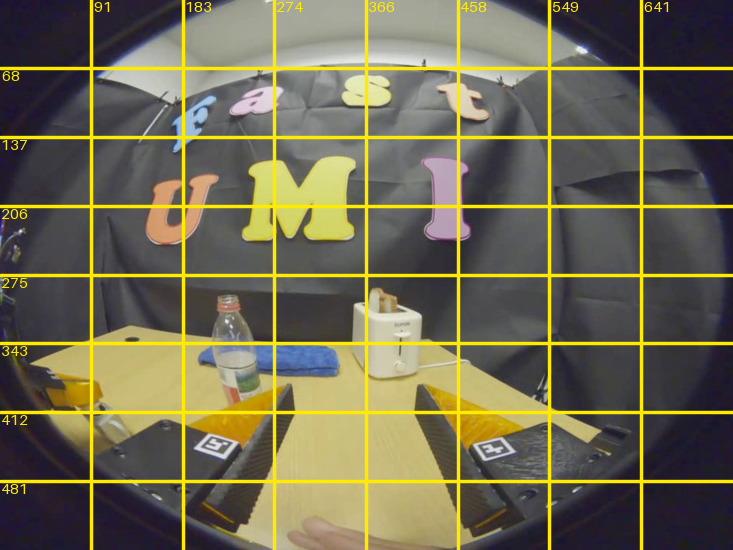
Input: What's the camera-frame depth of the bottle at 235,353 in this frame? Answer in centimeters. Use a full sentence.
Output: The distance between the lens and the bottle at 235,353 is 26.1 cm.
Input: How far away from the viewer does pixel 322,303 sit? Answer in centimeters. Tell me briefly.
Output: From the lens, pixel 322,303 is about 71.0 cm away.
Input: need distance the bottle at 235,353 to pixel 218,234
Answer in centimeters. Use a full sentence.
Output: The Euclidean distance from the bottle at 235,353 to pixel 218,234 measures 59.4 cm.
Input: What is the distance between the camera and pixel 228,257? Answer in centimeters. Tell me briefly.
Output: Measured from the camera, pixel 228,257 is 68.4 cm away.
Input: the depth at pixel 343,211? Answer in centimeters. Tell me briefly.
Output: The distance from the camera to pixel 343,211 is 70.9 cm.
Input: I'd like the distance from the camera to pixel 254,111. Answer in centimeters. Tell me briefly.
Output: The range from the camera to pixel 254,111 is 70.8 cm.
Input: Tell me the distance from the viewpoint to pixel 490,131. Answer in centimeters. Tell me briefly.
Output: The z-distance from the camera to pixel 490,131 is 66.5 cm.
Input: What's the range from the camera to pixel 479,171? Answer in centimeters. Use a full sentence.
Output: From the viewpoint of this photo, pixel 479,171 is 68.4 cm away.
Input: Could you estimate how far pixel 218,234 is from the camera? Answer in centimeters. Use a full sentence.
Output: From the viewpoint of this photo, pixel 218,234 is 68.6 cm away.
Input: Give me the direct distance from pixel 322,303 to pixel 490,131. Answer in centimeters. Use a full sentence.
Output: Measured in 3D, the distance from pixel 322,303 to pixel 490,131 is 92.1 cm.
